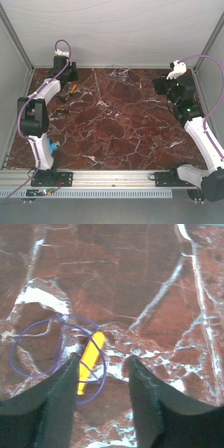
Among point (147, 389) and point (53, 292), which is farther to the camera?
point (53, 292)

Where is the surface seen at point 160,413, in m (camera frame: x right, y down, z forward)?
(0.015, 0.024, 0.071)

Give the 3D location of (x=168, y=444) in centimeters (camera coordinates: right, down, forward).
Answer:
(1.6, 3.0, 6.5)

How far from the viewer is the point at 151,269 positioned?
0.952 feet

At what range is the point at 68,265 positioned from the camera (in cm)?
27.6

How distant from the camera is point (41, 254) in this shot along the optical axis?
0.895ft

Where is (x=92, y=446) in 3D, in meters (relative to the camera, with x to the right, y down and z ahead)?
(-0.022, 0.126, 0.262)

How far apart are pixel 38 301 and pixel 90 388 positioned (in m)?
0.12

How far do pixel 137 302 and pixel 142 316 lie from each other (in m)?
0.02

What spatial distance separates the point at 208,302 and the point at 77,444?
0.774ft

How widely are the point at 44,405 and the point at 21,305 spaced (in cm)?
21.9

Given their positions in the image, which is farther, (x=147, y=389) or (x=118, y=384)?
(x=118, y=384)

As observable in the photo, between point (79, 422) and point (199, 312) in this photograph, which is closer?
point (79, 422)

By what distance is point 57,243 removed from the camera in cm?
27.6

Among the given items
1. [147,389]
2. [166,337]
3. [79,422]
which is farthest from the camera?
[166,337]

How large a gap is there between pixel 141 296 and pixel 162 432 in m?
0.23

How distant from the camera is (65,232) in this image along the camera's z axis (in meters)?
0.28

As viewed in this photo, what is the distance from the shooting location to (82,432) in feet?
0.86

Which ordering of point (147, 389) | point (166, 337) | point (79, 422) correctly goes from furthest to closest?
1. point (166, 337)
2. point (79, 422)
3. point (147, 389)

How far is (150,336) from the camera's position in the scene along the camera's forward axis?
282 millimetres

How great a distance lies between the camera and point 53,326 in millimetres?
267

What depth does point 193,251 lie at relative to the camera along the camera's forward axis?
0.30 meters

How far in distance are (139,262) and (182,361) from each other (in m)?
0.13
